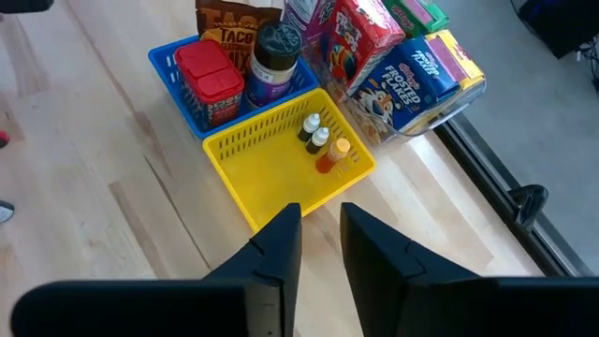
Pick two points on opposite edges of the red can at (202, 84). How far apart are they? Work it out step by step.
True size ~ 6.3 cm
Edges: (181, 96), (234, 67)
Size in the image = sqrt((234 - 181)**2 + (96 - 67)**2) = 60 px
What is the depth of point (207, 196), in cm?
33.1
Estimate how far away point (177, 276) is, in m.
0.295
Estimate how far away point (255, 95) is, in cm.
33.7
